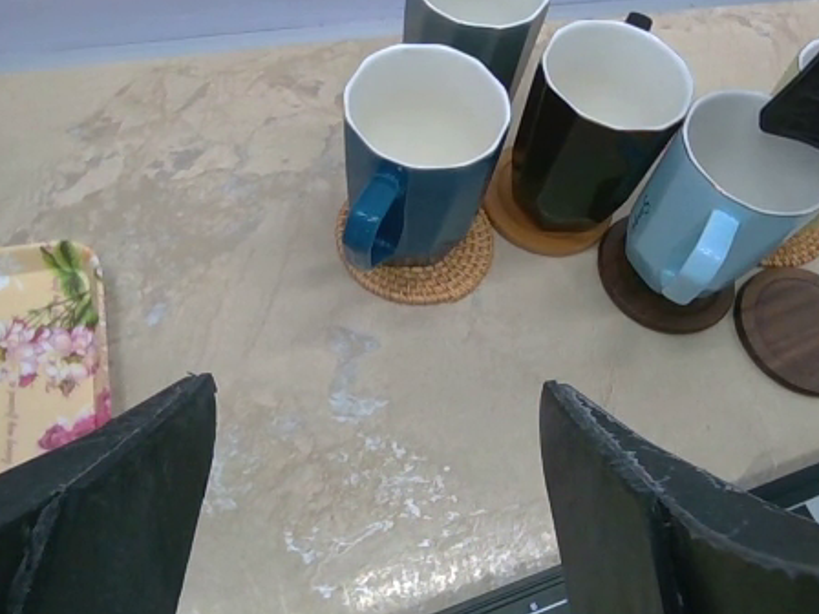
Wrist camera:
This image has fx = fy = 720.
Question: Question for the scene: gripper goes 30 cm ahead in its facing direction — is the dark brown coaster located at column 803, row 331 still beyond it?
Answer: Nope

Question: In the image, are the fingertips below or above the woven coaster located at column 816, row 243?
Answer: Below

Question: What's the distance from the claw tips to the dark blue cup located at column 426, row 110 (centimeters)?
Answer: 24.4

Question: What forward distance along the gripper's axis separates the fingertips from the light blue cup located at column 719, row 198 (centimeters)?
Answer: 18.0

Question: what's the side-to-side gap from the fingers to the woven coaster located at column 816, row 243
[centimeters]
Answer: right 28.3

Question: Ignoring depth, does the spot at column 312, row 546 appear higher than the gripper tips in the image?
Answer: Nope

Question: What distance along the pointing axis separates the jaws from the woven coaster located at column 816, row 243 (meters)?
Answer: 0.259

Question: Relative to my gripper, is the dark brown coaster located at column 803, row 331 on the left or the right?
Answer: right

